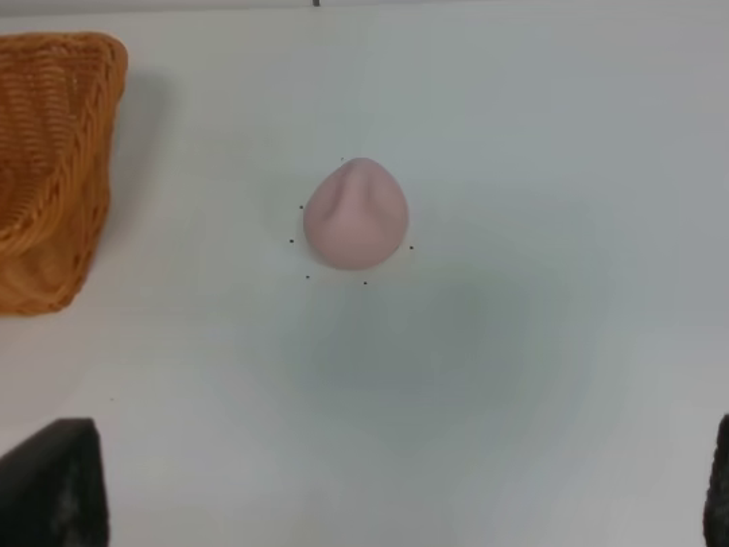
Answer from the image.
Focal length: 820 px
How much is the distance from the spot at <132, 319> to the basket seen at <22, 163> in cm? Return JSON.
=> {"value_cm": 16.6}
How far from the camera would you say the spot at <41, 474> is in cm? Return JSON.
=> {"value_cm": 9.8}
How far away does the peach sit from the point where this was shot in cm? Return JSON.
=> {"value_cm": 48.2}
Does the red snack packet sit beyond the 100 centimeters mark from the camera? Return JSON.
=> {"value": null}
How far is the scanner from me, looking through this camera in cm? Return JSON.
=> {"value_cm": null}
